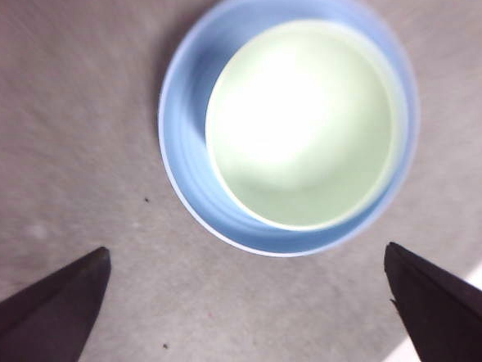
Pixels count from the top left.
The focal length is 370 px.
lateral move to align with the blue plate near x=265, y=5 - Right 1.1 cm
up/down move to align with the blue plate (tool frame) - Up 8.6 cm
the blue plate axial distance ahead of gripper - 19.5 cm
